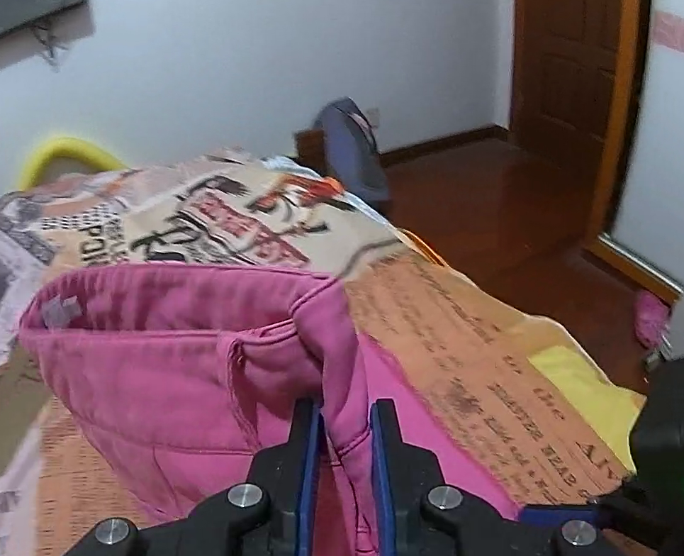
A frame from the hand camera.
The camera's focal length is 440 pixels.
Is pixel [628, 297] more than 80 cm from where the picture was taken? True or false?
True.
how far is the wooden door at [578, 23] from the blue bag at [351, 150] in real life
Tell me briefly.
Looks like 122.9 cm.
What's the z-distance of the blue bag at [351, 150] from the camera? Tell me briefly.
154.3 cm.
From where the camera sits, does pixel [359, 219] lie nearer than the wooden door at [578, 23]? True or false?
True.
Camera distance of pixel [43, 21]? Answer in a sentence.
I'd estimate 94.0 cm.
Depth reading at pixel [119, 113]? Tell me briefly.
Somewhere near 125.4 cm.
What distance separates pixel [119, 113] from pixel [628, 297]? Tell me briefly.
Straight line: 175.3 cm.
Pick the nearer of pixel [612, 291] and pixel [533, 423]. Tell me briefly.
Looks like pixel [533, 423].
